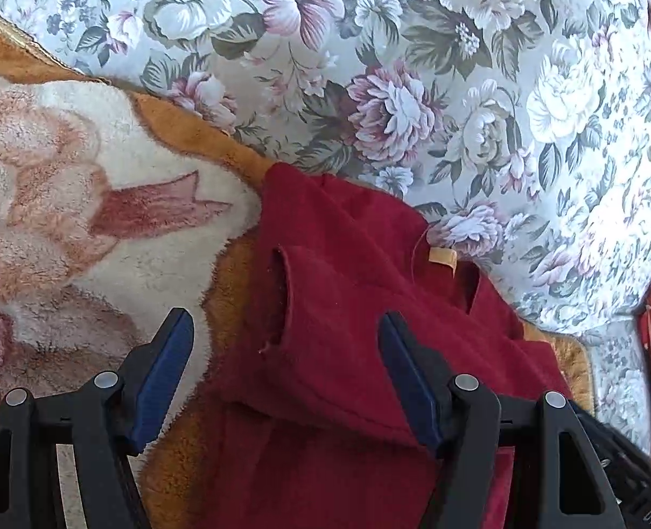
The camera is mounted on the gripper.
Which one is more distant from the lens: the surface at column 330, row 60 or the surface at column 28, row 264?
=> the surface at column 330, row 60
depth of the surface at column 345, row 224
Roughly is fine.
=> 216 mm
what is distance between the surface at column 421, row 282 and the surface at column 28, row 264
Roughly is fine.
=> 294 mm
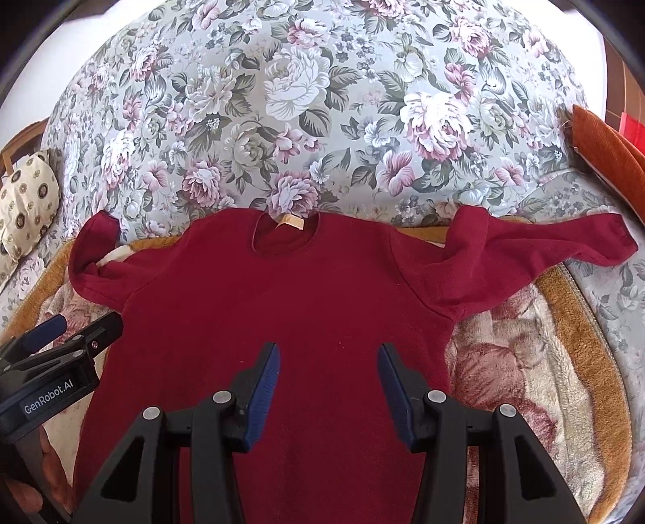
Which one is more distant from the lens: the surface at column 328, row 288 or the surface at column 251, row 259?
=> the surface at column 251, row 259
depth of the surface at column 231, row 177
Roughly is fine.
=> 340 mm
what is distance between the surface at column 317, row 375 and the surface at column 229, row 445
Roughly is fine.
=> 130 mm
